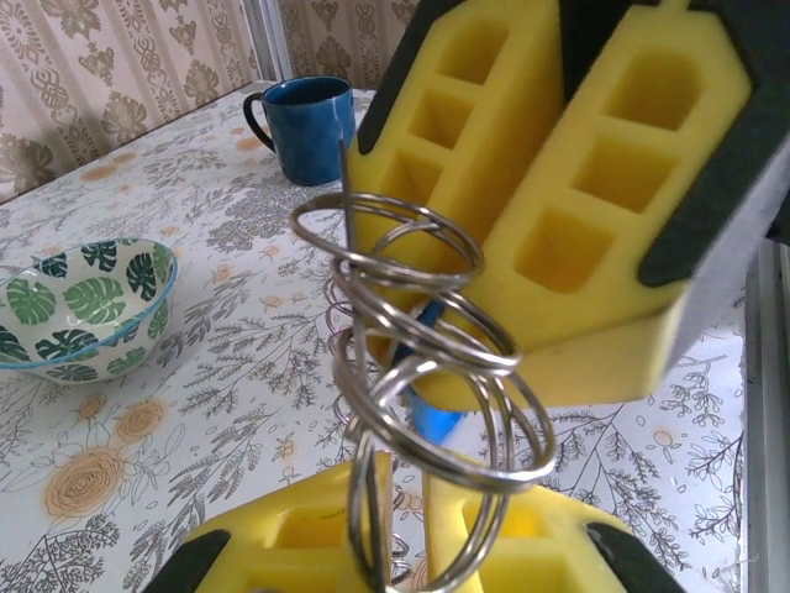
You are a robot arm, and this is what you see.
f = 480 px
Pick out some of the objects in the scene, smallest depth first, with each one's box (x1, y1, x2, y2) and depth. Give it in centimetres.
leaf pattern bowl: [0, 238, 178, 384]; 34.7 cm
blue mug: [243, 75, 356, 187]; 44.4 cm

